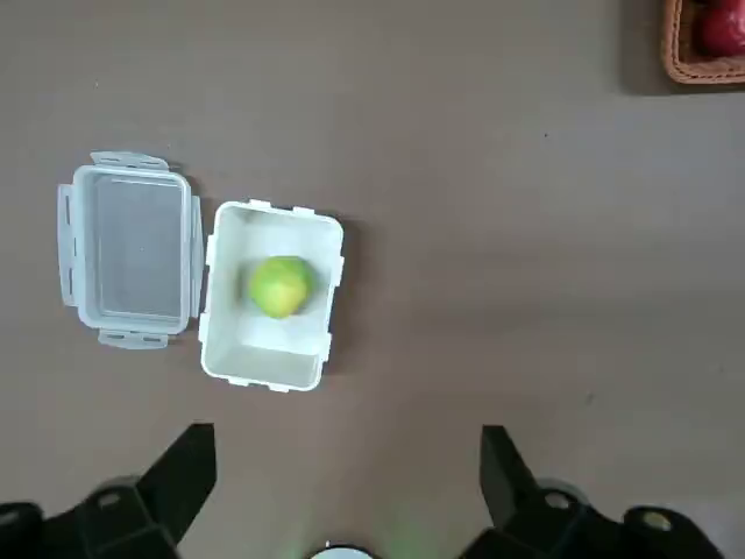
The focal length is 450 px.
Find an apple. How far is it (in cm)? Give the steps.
Location: (281, 288)
Edges: (259, 307), (305, 261)
Apparent size = sqrt((305 - 259)**2 + (307 - 261)**2) = 65 px
True size ~ 8.5 cm
Distance from the camera = focal length * true size / apparent size = 450 * 8.5 / 65 = 58.8 cm
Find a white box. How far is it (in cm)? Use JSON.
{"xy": [270, 380], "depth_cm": 57.0}
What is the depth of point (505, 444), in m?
0.125
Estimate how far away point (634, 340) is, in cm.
66.9
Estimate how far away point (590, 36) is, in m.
0.587
